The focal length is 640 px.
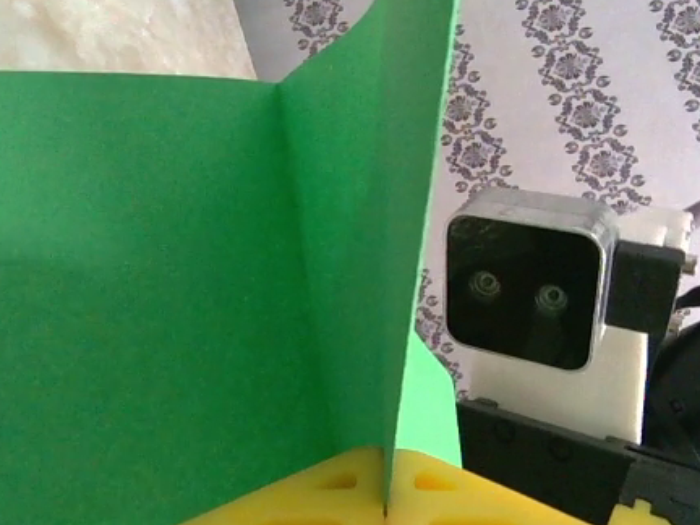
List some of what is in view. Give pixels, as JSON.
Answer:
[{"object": "paper", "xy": [98, 310]}]

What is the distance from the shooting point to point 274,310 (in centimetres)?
11.9

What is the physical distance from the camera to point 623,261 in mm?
158

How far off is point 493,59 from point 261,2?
31.0cm

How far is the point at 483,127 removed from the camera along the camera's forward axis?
740 mm

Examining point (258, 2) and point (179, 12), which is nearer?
point (179, 12)

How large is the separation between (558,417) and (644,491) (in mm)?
40

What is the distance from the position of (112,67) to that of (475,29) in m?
0.441

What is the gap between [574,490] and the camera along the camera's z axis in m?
0.168

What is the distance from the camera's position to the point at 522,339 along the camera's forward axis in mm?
175

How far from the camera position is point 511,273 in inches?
6.63

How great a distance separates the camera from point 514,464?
177mm

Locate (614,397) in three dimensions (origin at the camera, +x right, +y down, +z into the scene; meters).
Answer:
(0.074, 0.038, 0.176)

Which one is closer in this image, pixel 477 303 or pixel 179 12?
pixel 477 303

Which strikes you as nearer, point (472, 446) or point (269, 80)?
point (472, 446)

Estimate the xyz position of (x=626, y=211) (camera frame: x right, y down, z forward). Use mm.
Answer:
(307, -57, 691)

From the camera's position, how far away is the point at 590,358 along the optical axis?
168 mm
